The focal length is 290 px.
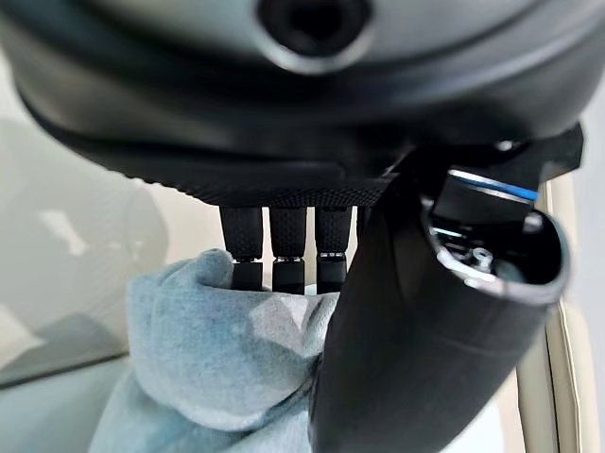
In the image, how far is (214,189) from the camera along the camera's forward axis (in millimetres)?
77

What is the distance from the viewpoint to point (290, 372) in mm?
86

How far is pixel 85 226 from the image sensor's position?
18.2 cm

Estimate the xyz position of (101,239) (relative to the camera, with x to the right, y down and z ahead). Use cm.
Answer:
(-14.2, 0.1, 19.0)

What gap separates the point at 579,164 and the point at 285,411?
10.0 centimetres

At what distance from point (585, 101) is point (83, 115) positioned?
9.1 cm

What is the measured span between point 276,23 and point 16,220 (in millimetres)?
198

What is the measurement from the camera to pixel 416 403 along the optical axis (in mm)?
62

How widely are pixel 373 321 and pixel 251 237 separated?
0.232 feet

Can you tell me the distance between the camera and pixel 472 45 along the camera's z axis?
40 millimetres

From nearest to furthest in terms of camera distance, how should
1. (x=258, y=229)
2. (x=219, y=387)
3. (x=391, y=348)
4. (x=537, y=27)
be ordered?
(x=537, y=27)
(x=391, y=348)
(x=219, y=387)
(x=258, y=229)

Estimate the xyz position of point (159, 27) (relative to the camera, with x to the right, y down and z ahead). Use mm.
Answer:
(-21, -28, 39)

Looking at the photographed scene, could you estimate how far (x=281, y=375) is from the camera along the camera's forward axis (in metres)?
0.086

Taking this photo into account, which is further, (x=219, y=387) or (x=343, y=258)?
(x=343, y=258)

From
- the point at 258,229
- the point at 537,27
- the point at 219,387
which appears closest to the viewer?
the point at 537,27

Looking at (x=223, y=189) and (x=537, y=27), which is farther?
(x=223, y=189)

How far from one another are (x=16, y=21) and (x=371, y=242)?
68 millimetres

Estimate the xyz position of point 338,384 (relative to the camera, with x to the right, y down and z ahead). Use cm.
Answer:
(0.6, 4.0, 7.8)

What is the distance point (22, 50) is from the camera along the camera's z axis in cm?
4.2

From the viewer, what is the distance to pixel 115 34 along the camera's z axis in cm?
3.9

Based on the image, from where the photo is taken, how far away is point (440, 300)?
5.0cm

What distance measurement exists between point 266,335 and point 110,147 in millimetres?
61
